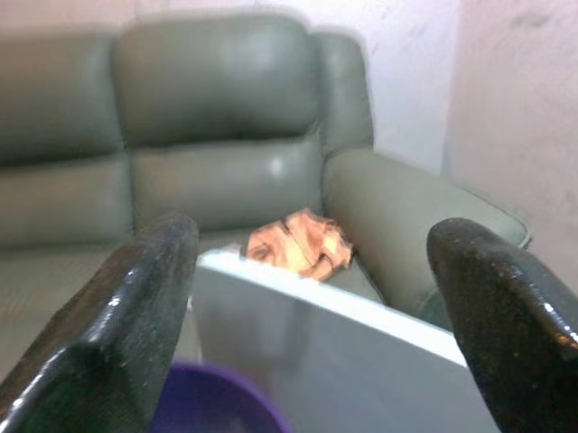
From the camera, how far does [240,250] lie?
870 millimetres

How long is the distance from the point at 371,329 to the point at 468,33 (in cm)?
116.4

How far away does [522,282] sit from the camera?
0.07 metres

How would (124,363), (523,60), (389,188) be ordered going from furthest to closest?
(523,60) > (389,188) > (124,363)

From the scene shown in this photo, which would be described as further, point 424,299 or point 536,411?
point 424,299

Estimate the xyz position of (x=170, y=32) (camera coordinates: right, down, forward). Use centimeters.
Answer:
(-30.6, -46.0, 94.2)

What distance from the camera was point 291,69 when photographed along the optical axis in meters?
0.95

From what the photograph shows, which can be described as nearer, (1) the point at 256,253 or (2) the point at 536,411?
(2) the point at 536,411

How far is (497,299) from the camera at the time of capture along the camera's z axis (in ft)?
0.23

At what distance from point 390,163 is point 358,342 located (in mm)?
623

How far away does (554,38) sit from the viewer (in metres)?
0.85

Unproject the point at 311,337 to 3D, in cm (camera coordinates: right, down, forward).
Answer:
(2.3, 13.0, 37.0)

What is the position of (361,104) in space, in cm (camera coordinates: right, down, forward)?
(20.6, -30.0, 103.3)

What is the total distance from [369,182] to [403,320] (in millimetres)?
559

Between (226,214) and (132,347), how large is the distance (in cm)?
88.5

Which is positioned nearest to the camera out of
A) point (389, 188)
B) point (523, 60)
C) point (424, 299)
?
point (424, 299)

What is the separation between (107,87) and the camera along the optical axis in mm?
940

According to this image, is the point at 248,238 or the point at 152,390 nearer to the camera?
the point at 152,390

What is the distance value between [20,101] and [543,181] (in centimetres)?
131.3

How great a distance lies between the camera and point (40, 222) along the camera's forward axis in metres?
0.92

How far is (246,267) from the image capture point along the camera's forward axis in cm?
41.8

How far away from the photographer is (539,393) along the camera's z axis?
61 millimetres

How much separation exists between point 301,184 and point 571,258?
65.9cm
